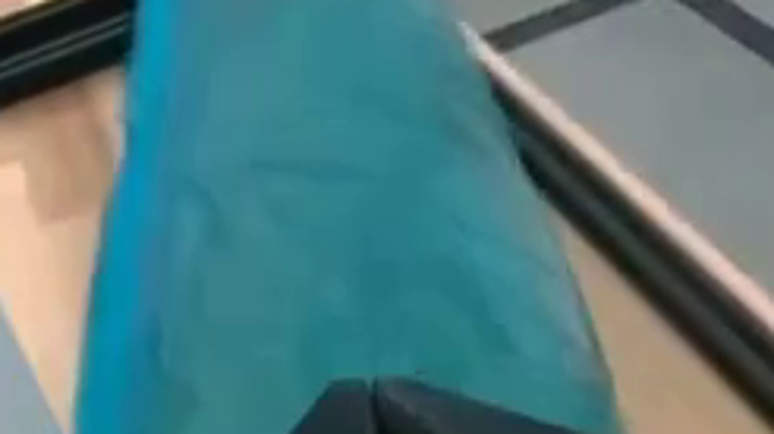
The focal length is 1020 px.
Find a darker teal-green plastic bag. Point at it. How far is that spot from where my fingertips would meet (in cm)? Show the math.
Where the fingertips would meet: pixel (366, 414), depth: about 10.9 cm
Darker teal-green plastic bag: pixel (331, 240), depth: about 45.8 cm
Ahead = object depth - fingertip depth = 45.8 - 10.9 = 34.9 cm
Right of the fingertips: about 1.8 cm
Down from the fingertips: about -1.9 cm
Distance = sqrt(ahead^2 + right^2 + down^2) = sqrt(34.9^2 + 1.8^2 + (-1.9)^2) = 35.0 cm
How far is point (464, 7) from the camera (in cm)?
200.2
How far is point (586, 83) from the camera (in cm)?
176.9
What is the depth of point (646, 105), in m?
1.70
